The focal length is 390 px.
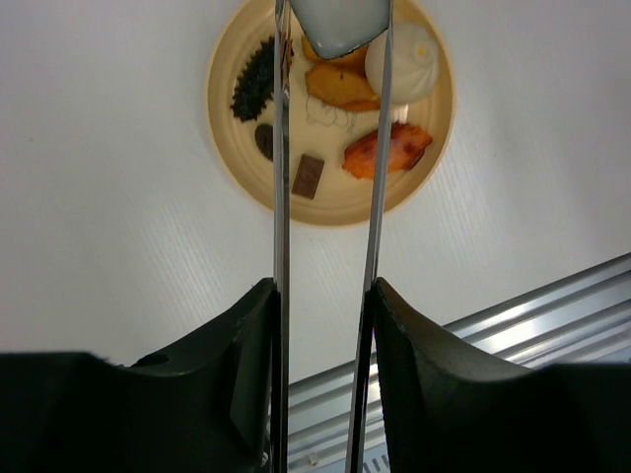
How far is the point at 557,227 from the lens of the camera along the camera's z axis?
36.1cm

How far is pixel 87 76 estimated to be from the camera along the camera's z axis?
0.318m

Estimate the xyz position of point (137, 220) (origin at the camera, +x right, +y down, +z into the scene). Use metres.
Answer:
(-0.164, -0.015, 0.344)

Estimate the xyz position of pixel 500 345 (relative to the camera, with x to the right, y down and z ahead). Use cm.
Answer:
(18.1, 10.9, 38.5)

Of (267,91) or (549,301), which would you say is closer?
(267,91)

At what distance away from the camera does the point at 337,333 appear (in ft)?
1.231

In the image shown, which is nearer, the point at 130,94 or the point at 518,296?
the point at 130,94

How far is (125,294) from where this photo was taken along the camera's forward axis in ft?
1.177

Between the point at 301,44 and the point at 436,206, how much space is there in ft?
0.596

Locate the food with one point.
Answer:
(389,150)

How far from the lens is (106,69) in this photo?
31.7 centimetres

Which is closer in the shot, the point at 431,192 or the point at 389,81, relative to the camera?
the point at 389,81

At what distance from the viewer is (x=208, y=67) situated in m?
0.295

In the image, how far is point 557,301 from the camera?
0.377 metres

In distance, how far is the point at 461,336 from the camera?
0.381m

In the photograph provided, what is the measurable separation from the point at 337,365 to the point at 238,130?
0.241 meters

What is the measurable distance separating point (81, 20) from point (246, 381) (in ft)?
1.161

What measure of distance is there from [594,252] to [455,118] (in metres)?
0.191
